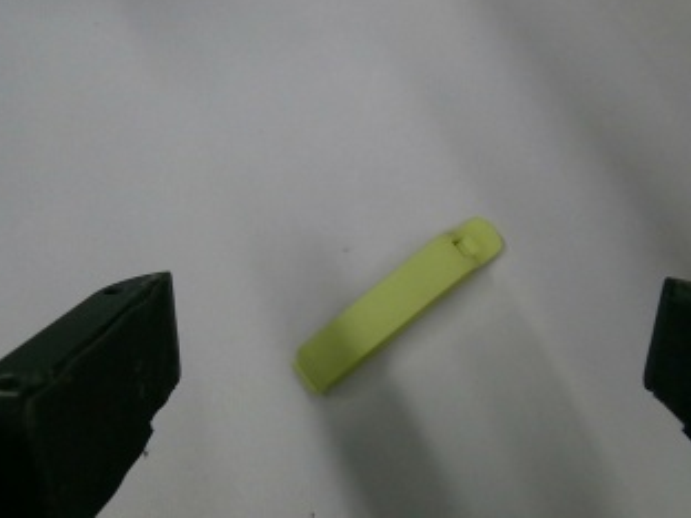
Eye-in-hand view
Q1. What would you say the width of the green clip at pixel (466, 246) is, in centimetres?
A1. Roughly 1.3 centimetres

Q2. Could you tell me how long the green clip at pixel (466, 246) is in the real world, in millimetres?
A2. Roughly 70 millimetres

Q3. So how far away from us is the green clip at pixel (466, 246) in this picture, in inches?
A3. Roughly 5.4 inches

